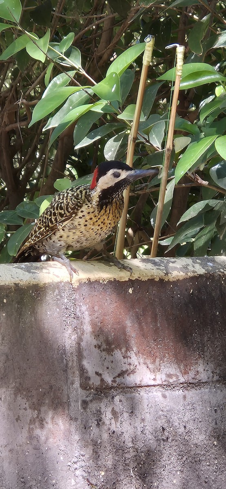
What's the range from the camera to the green leaf located at (51,102)?
A: 0.60 metres
B: 0.20 metres
C: 1.03 metres
D: 0.35 metres
Answer: C: 1.03 metres
For this image, is the woodpecker less than 1.6 metres away from the camera?
A: Yes
B: No
Answer: A: Yes
Range to the bamboo stake located at (133,140)?
A: 1.08 metres
B: 0.64 metres
C: 0.38 metres
D: 1.82 metres
Answer: A: 1.08 metres
From this vantage point, how far off is the surface at (191,302)?
A: 1.93 metres
B: 3.52 metres
C: 1.06 metres
Answer: C: 1.06 metres
What's the z-distance of the surface at (196,334) from the camera?
A: 2.14 metres
B: 1.06 metres
C: 1.50 metres
D: 0.74 metres
Answer: B: 1.06 metres
What's the depth of the surface at (132,351) in this frame?
A: 0.52 metres
B: 3.98 metres
C: 1.02 metres
D: 2.02 metres
Answer: C: 1.02 metres
distance camera the surface at (176,339)
A: 1.05 metres
B: 0.74 metres
Answer: A: 1.05 metres
